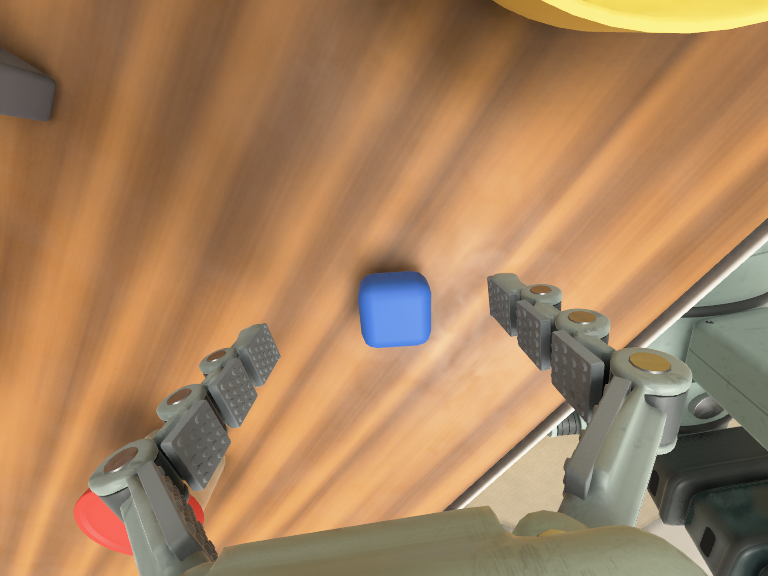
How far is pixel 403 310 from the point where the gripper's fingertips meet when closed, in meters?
0.024

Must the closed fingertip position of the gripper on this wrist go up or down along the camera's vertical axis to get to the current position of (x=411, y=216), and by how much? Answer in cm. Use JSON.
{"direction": "up", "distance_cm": 6.2}

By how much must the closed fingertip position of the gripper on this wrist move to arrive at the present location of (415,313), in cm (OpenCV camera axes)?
(2.2, -0.1, 2.0)

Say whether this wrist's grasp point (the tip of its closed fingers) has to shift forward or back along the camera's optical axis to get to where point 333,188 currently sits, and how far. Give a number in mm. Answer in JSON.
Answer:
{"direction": "forward", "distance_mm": 24}

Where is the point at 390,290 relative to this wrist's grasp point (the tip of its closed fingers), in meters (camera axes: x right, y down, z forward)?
(0.007, -0.015, 0.016)

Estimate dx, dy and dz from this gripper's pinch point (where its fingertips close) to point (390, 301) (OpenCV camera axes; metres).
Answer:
(0.007, -0.008, 0.016)

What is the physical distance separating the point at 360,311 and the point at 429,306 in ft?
0.140

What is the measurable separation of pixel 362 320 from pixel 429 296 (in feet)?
0.144

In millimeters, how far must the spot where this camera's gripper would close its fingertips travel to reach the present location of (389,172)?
89

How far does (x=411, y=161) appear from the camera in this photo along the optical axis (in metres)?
0.168

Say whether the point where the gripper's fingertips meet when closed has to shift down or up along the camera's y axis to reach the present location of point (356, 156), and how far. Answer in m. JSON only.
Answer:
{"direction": "up", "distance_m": 0.094}

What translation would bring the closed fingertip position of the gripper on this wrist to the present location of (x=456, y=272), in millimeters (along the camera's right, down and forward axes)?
(53, -27, 47)

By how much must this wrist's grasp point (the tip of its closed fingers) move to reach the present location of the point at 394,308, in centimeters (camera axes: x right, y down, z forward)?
(0.9, -0.4, 1.8)

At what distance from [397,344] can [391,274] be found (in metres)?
0.045

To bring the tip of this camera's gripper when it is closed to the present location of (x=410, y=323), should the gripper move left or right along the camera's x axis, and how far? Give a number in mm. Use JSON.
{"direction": "right", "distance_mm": 19}

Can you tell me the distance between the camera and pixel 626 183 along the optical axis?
0.176 m

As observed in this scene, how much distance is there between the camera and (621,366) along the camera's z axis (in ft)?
0.232

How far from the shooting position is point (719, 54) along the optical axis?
5.99 inches

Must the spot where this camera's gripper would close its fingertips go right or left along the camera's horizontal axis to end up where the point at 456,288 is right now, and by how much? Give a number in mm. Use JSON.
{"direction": "right", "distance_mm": 55}

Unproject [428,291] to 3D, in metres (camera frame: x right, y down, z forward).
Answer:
(0.027, 0.002, 0.168)
